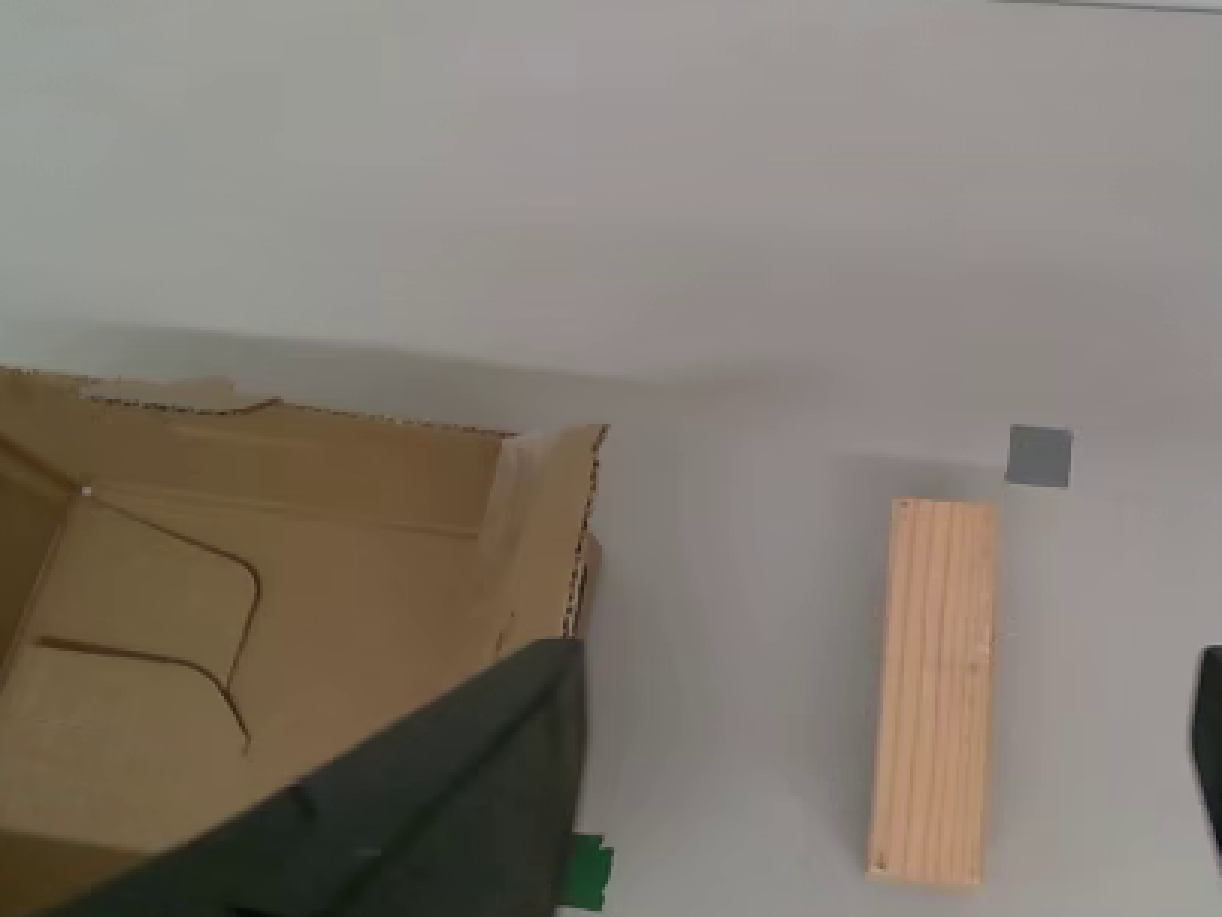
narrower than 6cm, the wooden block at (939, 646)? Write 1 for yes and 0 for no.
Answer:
1
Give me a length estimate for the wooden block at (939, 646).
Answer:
12.4cm
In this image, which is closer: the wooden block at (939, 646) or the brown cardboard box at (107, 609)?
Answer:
the wooden block
